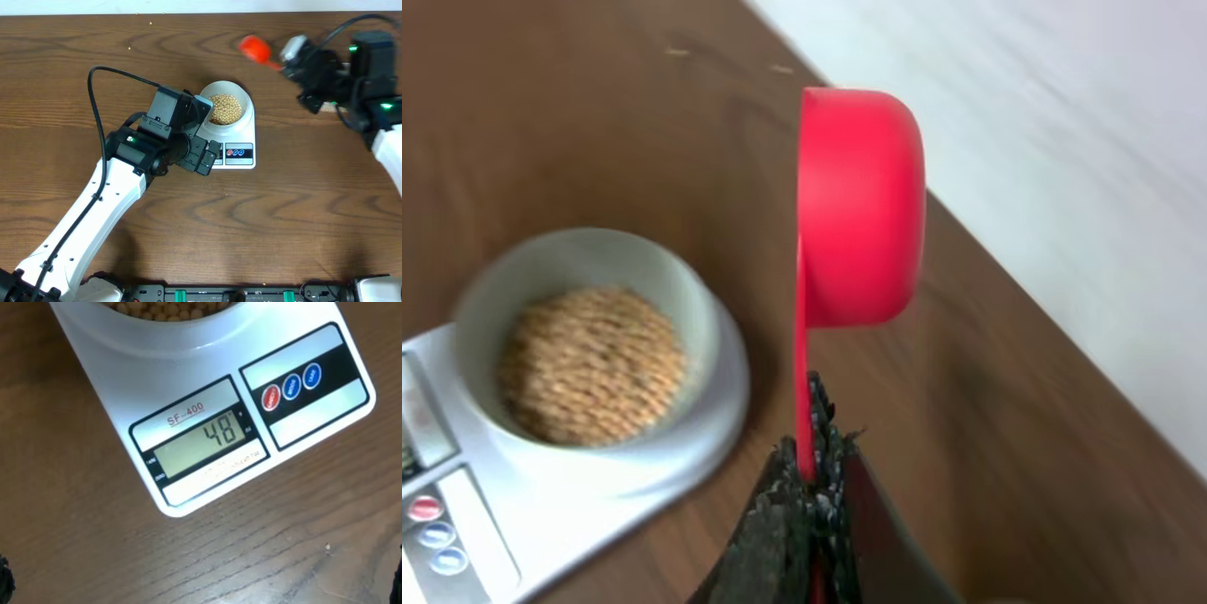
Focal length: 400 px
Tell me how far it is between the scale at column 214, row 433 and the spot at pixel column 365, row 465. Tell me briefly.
Just about 4.1 inches.

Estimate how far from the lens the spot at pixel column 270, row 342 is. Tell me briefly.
About 9.3 inches.

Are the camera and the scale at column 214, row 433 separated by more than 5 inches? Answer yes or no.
Yes.

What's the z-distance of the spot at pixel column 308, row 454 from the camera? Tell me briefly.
Roughly 10.3 inches.

